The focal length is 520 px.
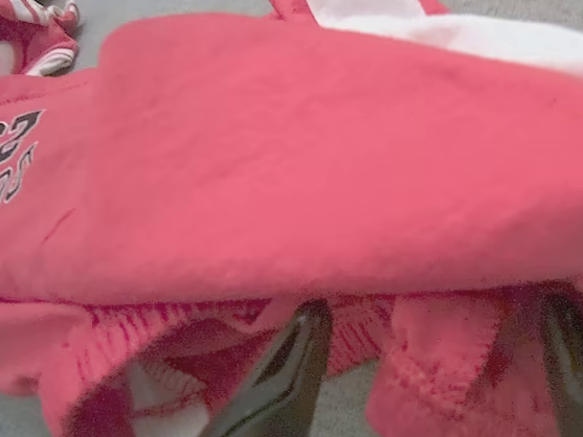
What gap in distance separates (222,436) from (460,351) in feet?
0.135

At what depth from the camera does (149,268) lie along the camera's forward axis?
0.118 metres

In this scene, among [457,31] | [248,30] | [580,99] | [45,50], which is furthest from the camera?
[45,50]

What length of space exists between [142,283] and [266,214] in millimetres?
31

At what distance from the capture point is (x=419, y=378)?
0.090m

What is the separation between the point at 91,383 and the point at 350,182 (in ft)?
0.232

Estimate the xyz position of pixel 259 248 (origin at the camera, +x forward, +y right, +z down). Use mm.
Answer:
(103, -6, 6)

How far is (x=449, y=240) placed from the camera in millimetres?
81

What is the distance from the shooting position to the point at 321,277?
9.4 centimetres

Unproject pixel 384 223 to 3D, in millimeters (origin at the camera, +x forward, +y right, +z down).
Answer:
(89, 16, 1)

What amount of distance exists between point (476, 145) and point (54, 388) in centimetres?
10.5

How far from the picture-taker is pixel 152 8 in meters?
0.368

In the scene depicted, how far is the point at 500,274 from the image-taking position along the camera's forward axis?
7.9 cm

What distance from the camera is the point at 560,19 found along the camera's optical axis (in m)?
0.164

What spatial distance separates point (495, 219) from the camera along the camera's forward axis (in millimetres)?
78

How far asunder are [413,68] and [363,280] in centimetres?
5.0

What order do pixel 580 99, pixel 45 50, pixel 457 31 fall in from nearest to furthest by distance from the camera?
1. pixel 580 99
2. pixel 457 31
3. pixel 45 50

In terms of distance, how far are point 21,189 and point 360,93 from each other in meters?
0.149

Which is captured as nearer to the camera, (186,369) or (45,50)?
(186,369)

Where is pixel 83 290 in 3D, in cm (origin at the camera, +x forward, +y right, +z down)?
(13.1, -4.6, 1.7)

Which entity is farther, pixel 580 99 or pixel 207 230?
pixel 207 230

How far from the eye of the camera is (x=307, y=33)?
139 mm

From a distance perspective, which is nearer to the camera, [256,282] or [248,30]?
[256,282]
